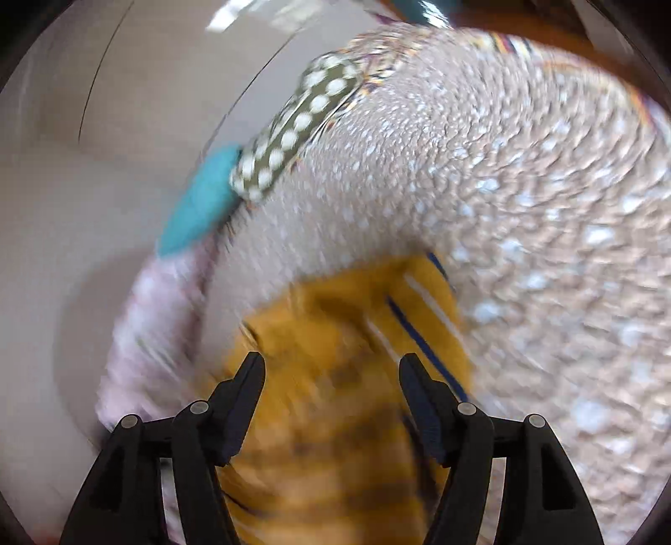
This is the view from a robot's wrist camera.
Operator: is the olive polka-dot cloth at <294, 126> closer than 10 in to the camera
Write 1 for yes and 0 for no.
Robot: 0
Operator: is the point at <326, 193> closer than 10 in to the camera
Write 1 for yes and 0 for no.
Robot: 0
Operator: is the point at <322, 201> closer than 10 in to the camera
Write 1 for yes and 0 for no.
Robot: 0
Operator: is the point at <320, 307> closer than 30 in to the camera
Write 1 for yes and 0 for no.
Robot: 1
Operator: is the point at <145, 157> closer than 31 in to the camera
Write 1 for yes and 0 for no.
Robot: 0
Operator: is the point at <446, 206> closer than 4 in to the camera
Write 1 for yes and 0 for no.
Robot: 0
